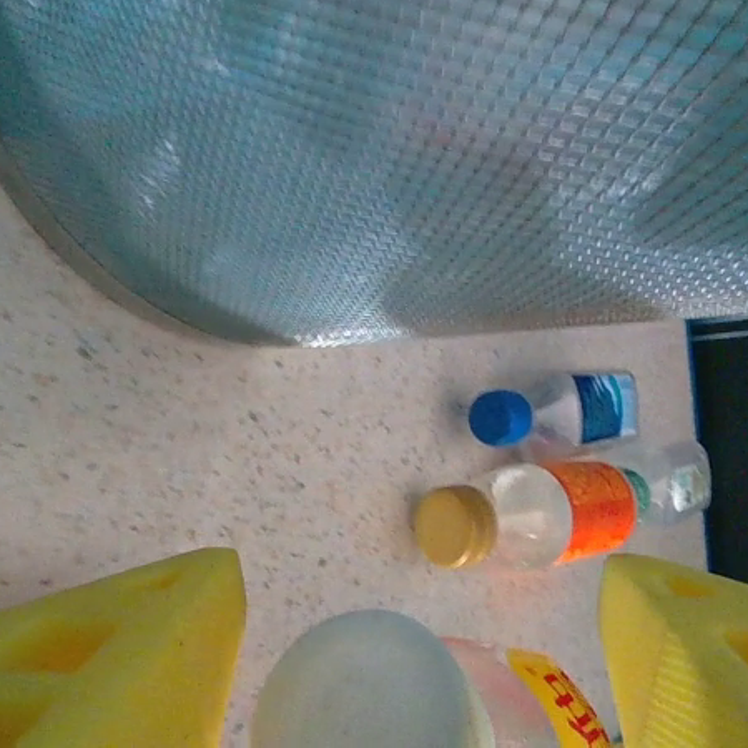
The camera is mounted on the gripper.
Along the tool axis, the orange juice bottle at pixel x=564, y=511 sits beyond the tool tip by 20 centimetres.
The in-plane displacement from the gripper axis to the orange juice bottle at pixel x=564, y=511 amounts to 8 centimetres right and 16 centimetres down.
